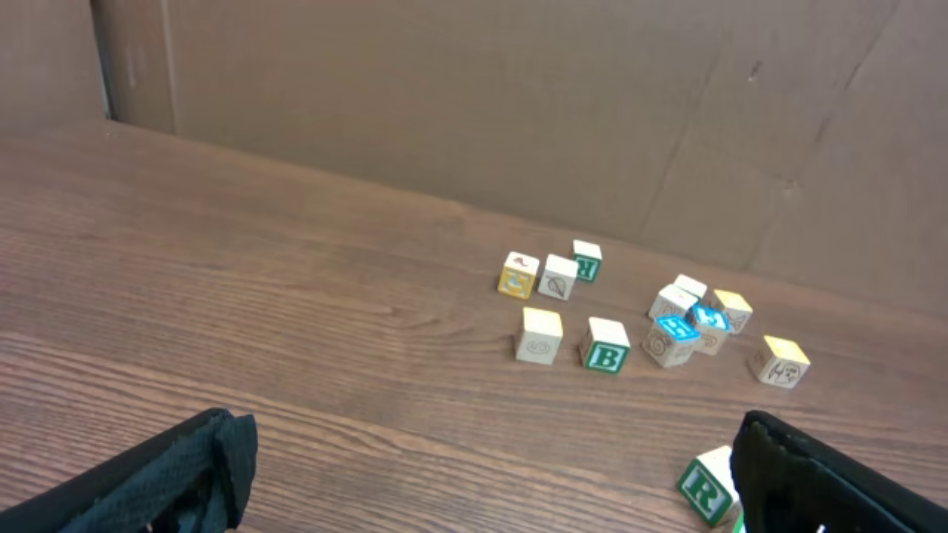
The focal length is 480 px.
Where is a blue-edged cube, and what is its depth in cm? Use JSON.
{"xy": [673, 338], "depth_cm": 40.5}
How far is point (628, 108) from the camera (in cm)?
56.4
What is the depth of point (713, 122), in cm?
55.5
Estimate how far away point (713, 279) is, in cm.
59.8
